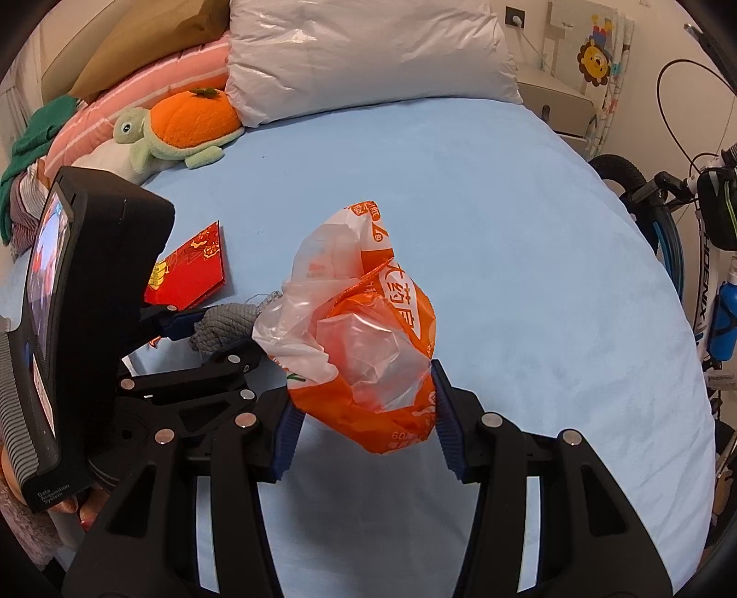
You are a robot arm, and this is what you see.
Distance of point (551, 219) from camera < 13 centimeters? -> No
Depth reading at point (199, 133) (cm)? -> 29.8 centimeters
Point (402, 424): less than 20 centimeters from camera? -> Yes
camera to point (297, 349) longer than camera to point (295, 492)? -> No
